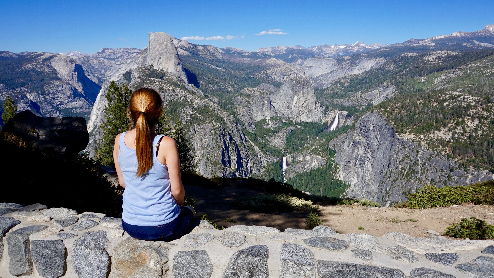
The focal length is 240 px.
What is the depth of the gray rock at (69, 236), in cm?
437.9
